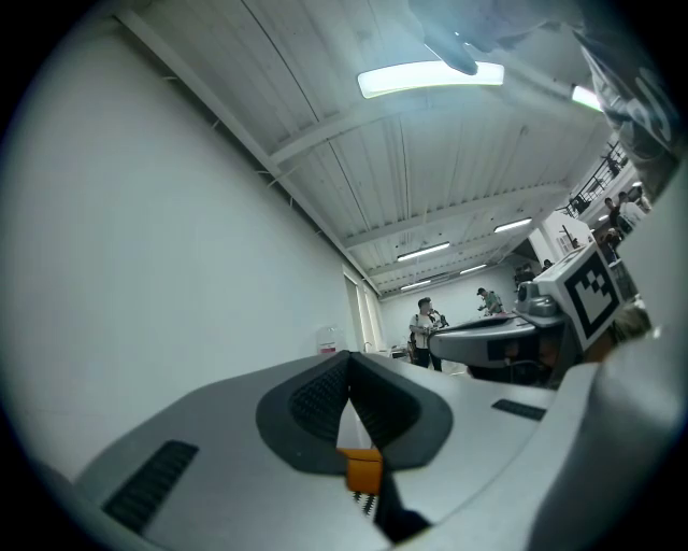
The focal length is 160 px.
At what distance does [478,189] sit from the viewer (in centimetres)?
206.7

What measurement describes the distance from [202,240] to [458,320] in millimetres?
6051

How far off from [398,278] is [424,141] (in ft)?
12.036

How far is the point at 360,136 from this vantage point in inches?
48.77

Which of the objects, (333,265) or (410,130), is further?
(333,265)

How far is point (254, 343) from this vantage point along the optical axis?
0.848 m

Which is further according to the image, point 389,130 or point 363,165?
point 363,165

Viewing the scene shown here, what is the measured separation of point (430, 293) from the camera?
16.003 ft

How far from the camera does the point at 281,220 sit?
1469 millimetres

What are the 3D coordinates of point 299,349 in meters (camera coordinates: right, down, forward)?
(-0.374, 0.605, 1.228)

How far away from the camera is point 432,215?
247.5cm

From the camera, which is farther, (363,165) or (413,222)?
(413,222)

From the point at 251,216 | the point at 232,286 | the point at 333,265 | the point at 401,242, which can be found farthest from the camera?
the point at 401,242

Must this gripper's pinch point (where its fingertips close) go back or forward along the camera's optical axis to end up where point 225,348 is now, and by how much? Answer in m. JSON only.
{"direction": "forward", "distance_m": 0.556}

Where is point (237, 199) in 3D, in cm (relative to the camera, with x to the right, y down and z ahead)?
(-76.8, -53.6, 96.7)

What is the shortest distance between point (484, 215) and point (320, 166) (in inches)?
137.40

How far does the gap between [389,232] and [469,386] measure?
9.080ft

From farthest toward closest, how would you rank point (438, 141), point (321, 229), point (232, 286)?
point (321, 229), point (438, 141), point (232, 286)

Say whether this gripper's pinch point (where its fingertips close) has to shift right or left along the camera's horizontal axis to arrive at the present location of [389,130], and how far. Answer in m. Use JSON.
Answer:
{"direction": "right", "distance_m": 0.412}

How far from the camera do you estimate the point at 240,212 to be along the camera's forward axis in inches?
38.61

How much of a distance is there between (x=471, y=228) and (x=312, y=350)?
4.163m

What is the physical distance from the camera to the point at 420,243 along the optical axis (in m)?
3.489

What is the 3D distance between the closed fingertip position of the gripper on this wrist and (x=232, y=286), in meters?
0.962

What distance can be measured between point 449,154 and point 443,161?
124 millimetres

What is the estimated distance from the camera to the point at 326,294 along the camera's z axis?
203.6 centimetres

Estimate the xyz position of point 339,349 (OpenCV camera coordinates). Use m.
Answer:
(-0.055, 0.666, 1.379)

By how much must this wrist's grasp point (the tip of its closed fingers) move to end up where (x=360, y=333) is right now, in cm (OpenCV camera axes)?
(30.6, 113.6, 309.3)
